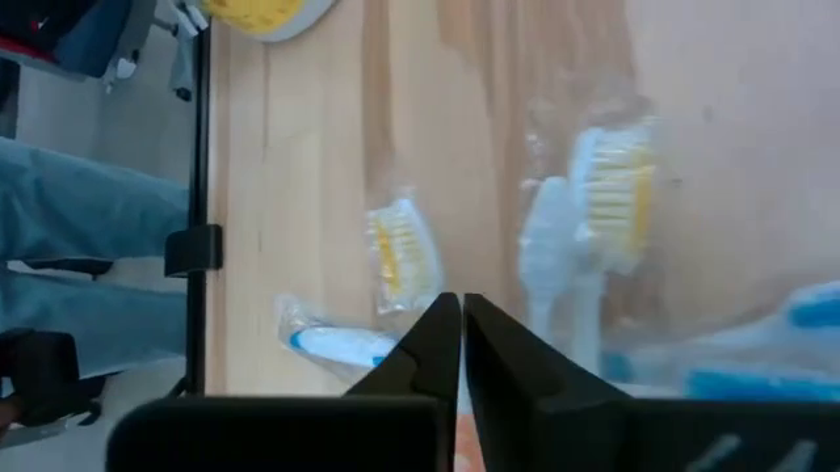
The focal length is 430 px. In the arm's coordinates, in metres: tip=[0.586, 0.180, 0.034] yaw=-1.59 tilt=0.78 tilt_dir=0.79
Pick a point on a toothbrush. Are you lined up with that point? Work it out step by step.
Toothbrush: pixel (546, 236)
Going straight down, the gripper lands at: (514, 307)
Gap right in the image ≈ 0.014 m
Gap up in the image ≈ 0.021 m
Image right, in the arm's axes = (cos(yaw), sin(yaw)) = (cos(-1.59), sin(-1.59)) = (-0.019, -1.000)
Image up, in the arm's axes = (-sin(yaw), cos(yaw)) = (1.000, -0.019)
Move = gap right · image right + gap up · image up = 0.014 · (-0.019, -1.000) + 0.021 · (1.000, -0.019) = (0.021, -0.014) m
New position = tip + move = (0.586, 0.180) + (0.021, -0.014) = (0.607, 0.166) m
Distance to move = √(0.021² + (-0.014)²) = 0.025 m
Lined up (within 0.02 m)? 0.025 ≥ 0.02, so no
